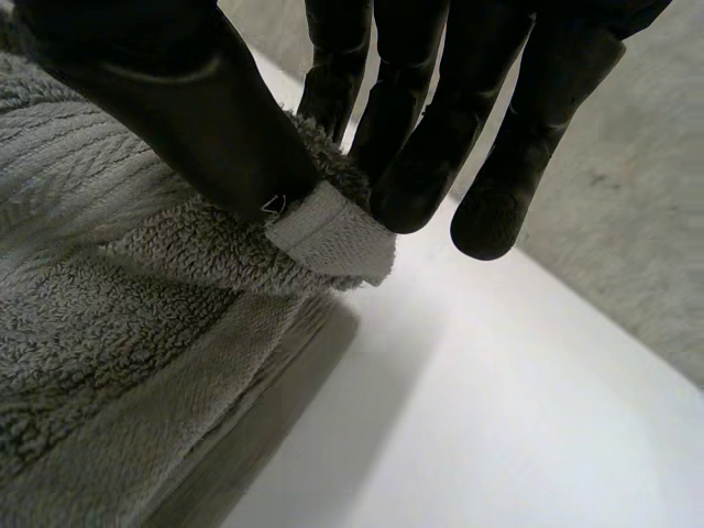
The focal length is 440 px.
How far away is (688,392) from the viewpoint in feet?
1.368

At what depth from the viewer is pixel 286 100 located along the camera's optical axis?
1.529 feet

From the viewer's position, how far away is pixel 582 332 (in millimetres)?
388

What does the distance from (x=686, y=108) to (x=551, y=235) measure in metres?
0.164

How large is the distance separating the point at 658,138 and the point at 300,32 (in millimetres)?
411

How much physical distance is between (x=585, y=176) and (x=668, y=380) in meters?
0.214

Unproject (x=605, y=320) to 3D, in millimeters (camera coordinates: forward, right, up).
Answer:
(451, 270, -63)

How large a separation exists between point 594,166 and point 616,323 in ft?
0.569

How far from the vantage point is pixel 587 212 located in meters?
0.452

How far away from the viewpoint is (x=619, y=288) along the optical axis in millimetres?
460

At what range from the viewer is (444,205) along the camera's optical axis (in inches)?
18.04

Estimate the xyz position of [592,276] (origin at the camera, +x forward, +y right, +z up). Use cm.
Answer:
(46.8, 26.5, -1.8)

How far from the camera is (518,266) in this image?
43.3cm

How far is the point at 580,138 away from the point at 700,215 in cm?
13.3

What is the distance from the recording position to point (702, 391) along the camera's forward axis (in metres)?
0.439

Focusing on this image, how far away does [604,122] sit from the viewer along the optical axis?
424mm

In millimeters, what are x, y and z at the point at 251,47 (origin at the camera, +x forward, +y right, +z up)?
(565, -127, 279)

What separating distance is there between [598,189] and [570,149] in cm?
5.1
